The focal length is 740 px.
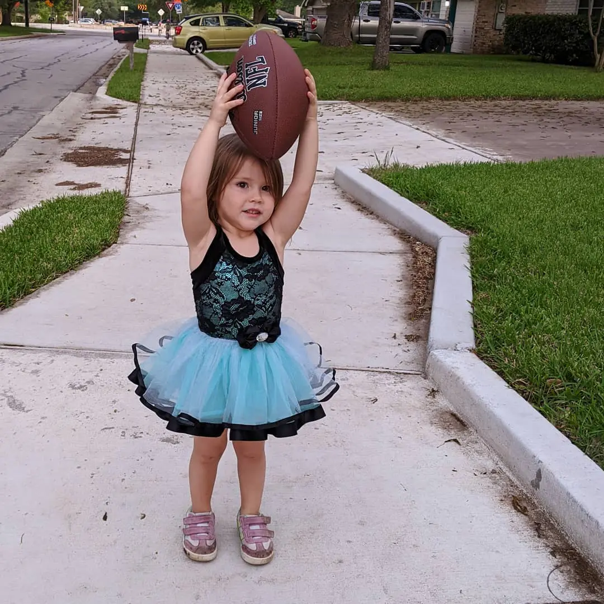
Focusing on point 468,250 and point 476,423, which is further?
point 468,250

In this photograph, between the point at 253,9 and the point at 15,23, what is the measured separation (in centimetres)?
3767

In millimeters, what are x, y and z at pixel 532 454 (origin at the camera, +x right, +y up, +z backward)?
(801, -531, -2562)

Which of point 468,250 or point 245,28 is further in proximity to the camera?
point 245,28

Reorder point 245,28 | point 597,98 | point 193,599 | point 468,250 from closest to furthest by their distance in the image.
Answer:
point 193,599 < point 468,250 < point 597,98 < point 245,28

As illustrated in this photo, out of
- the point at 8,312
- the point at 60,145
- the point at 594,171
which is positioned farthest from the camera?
the point at 60,145

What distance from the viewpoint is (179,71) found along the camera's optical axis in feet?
69.5

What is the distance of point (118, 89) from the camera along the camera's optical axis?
14.9 meters

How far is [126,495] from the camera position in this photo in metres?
2.54

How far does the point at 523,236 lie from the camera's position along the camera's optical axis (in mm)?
4922

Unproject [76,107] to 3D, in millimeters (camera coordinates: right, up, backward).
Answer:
(-3986, 3433, -13039)

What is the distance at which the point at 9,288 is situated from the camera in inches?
164

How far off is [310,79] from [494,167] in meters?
5.53

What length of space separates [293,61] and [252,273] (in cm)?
63

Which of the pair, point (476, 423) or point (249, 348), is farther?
point (476, 423)

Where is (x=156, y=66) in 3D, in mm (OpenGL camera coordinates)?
(-4537, 7370, -23078)

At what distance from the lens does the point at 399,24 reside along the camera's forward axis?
93.6 ft

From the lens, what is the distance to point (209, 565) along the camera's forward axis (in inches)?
88.2

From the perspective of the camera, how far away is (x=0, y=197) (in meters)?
6.77

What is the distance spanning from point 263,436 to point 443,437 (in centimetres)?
114

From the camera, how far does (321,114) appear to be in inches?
478

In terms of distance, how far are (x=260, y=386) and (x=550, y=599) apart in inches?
41.0

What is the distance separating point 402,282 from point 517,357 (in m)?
1.43
